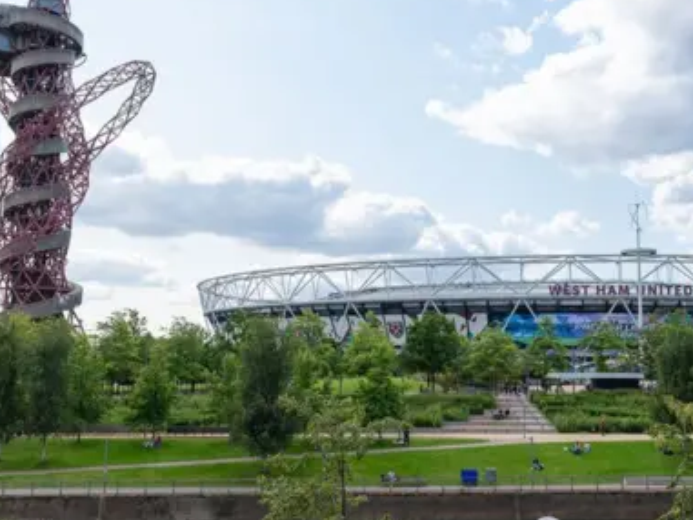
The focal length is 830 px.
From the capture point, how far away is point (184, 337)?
70932 millimetres

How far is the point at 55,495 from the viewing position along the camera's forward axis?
127 ft

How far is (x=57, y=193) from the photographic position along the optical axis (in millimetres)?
80861

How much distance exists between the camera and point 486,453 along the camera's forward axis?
4559 cm

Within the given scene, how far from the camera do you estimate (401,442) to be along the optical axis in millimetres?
48113

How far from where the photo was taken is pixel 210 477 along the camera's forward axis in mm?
42188

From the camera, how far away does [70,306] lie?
82606 millimetres

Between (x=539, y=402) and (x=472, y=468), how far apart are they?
23.2 m

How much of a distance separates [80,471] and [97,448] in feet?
17.8

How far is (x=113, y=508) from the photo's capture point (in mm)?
38395

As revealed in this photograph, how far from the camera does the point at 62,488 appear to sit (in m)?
39.4

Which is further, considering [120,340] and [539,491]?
[120,340]

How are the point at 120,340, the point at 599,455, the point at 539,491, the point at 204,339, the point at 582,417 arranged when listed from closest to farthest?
the point at 539,491
the point at 599,455
the point at 582,417
the point at 120,340
the point at 204,339

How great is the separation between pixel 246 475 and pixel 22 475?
11.4m

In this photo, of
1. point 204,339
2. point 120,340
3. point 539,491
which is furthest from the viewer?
point 204,339

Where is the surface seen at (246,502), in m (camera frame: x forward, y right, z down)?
(38.30, -4.47, 10.99)

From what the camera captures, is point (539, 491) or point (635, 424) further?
point (635, 424)

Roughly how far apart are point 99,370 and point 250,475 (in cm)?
1821

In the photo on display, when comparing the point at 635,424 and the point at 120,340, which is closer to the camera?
the point at 635,424

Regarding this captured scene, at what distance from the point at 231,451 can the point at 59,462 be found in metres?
9.17

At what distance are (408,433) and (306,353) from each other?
1068 cm

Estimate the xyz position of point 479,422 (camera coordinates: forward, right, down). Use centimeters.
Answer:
(5684, 918, 1124)

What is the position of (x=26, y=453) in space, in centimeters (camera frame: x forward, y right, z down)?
(4916, -1811, 1101)
